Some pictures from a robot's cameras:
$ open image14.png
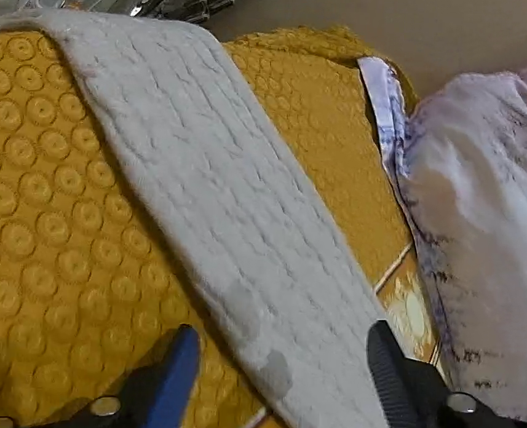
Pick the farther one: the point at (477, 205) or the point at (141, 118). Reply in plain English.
Comparing the point at (141, 118) and the point at (477, 205), the more distant object is the point at (477, 205).
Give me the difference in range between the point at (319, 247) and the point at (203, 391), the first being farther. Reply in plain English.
The extra depth of the point at (319, 247) over the point at (203, 391) is 2.7 inches.
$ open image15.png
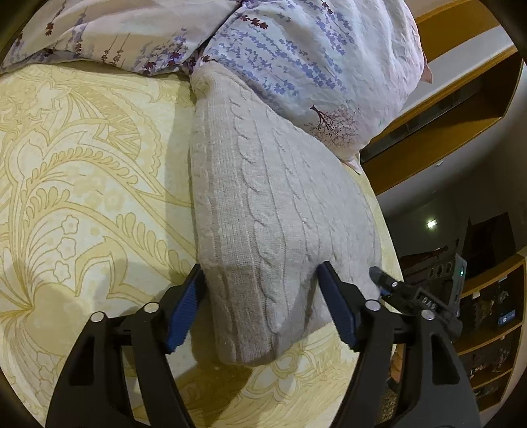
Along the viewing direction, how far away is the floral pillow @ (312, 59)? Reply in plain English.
The camera sees the floral pillow @ (312, 59) at a depth of 7.1 inches.
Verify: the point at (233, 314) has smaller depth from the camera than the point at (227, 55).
yes
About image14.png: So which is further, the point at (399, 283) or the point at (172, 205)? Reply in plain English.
As for the point at (399, 283) and the point at (172, 205), the farther away is the point at (399, 283).
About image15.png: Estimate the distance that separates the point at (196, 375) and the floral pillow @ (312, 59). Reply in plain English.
The 3D distance between the point at (196, 375) and the floral pillow @ (312, 59) comes to 11.9 inches.
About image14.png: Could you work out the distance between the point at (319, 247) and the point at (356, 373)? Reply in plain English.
In the real scene, the point at (319, 247) and the point at (356, 373) are separated by 2.7 inches, point to point.
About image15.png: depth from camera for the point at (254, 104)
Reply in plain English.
The point at (254, 104) has a depth from the camera of 6.4 inches.
